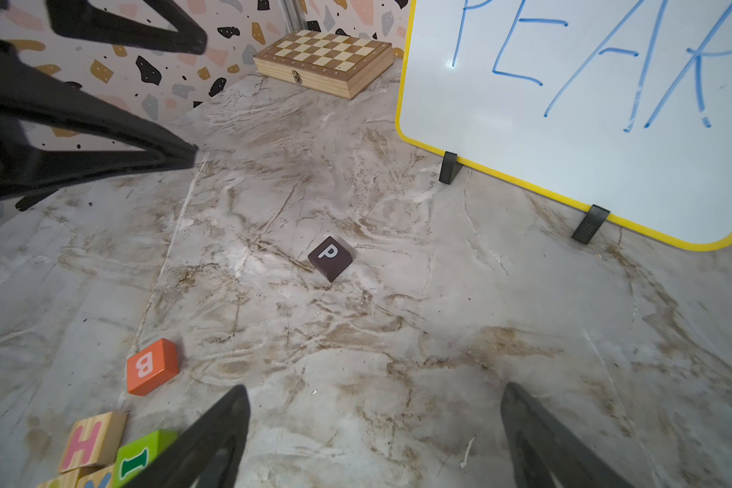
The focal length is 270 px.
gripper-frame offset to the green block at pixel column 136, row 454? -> Roughly 6.3 inches to the left, 4.4 inches down and 1.6 inches forward.
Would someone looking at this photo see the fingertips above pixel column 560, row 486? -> Yes.
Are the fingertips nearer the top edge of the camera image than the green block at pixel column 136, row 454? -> Yes.
